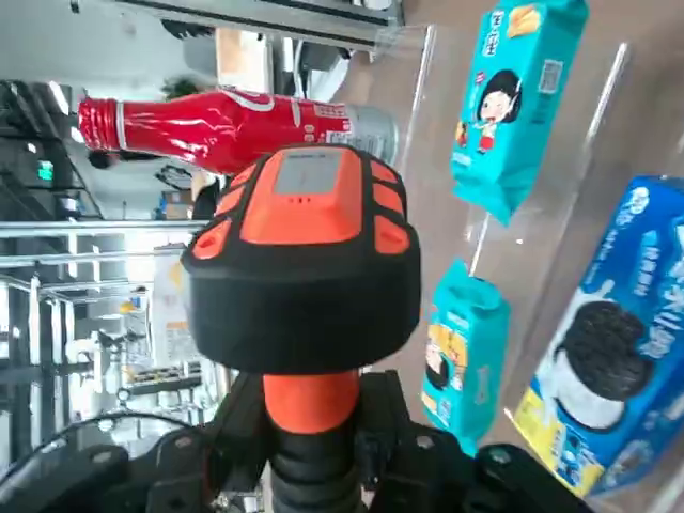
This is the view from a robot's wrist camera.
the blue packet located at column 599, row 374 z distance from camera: 0.221 meters
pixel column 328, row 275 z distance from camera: 0.079 meters
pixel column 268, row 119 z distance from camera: 0.245 meters
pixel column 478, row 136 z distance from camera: 0.238 meters
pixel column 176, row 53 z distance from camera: 5.332 meters
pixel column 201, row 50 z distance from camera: 3.566 meters
